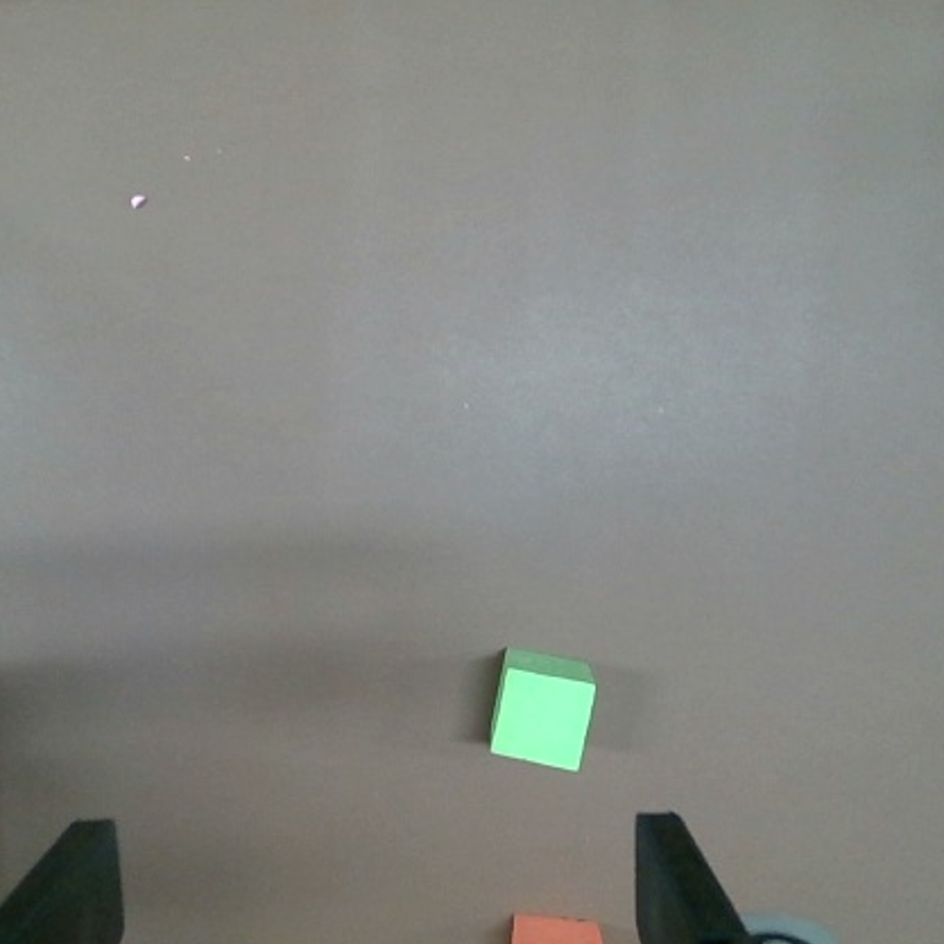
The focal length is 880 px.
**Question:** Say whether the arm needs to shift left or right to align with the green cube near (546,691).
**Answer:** right

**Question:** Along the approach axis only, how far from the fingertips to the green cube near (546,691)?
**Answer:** approx. 15.9 in

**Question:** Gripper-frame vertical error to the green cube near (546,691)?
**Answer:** 4.3 in down

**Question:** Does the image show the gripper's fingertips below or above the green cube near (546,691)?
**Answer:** below

